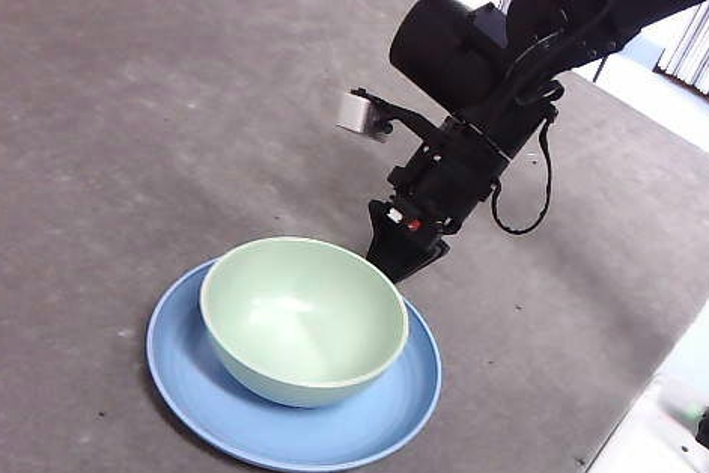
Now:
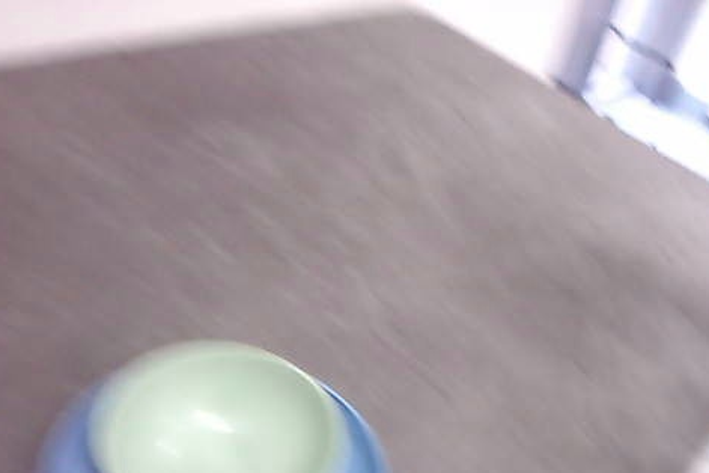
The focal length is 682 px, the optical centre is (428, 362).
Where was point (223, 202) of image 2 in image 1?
[144, 137]
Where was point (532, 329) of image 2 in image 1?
[473, 272]
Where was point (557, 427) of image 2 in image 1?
[498, 371]
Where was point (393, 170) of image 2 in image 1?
[329, 106]
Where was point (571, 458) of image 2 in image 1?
[511, 402]
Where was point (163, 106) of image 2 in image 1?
[76, 31]
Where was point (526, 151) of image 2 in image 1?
hidden
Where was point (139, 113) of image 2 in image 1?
[49, 39]
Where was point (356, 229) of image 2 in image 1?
[289, 168]
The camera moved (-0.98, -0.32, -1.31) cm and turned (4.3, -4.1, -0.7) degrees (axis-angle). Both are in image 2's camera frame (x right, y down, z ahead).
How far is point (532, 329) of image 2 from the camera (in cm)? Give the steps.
Same point in image 1: (473, 272)
Lens distortion: small
Without the rotation = (473, 272) rotated by (-4.3, 4.1, 0.7) degrees = (523, 324)
Parallax in x = 523 - 532 = -9 px, too small to triangulate
Depth by eye ~ 64.4 cm
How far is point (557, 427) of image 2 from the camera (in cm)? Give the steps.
Same point in image 1: (498, 371)
Lens distortion: small
Without the rotation = (498, 371) rotated by (-4.3, 4.1, 0.7) degrees = (548, 424)
Parallax in x = 548 - 557 = -9 px, too small to triangulate
Depth by eye ~ 55.9 cm
